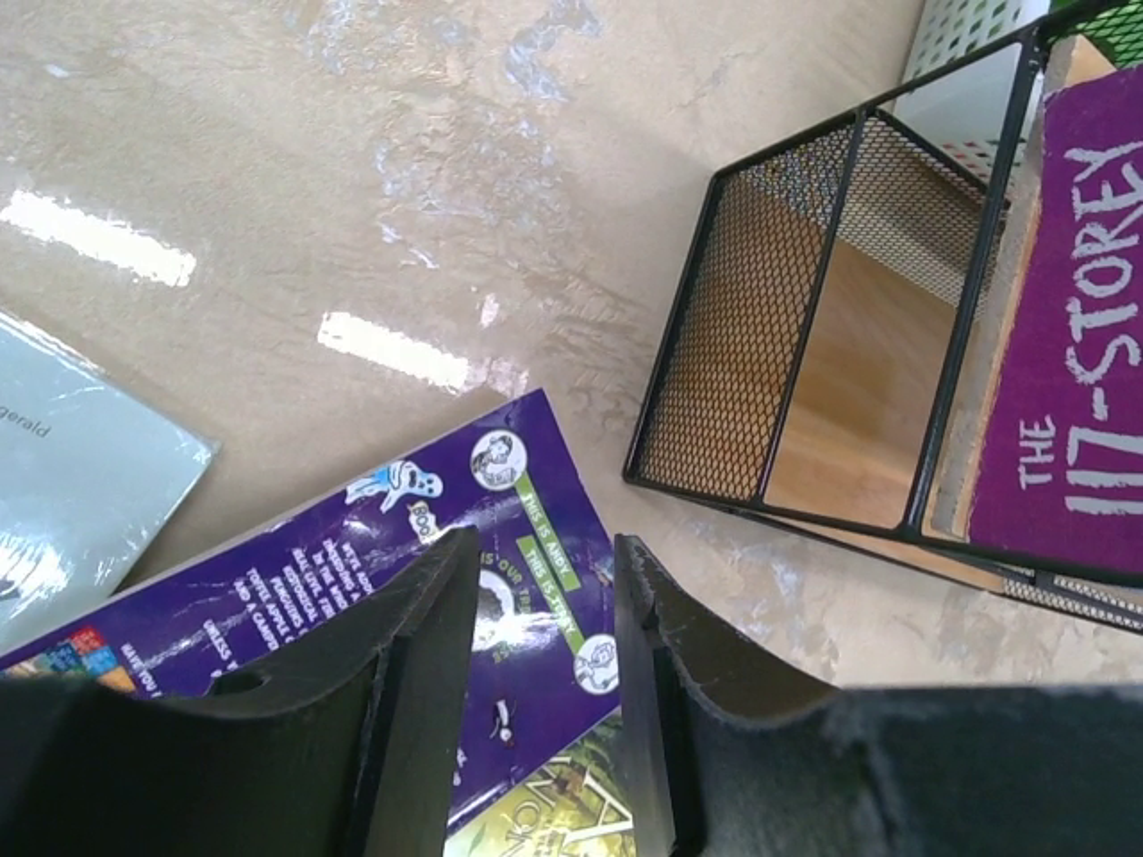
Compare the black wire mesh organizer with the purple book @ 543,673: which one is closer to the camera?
The purple book
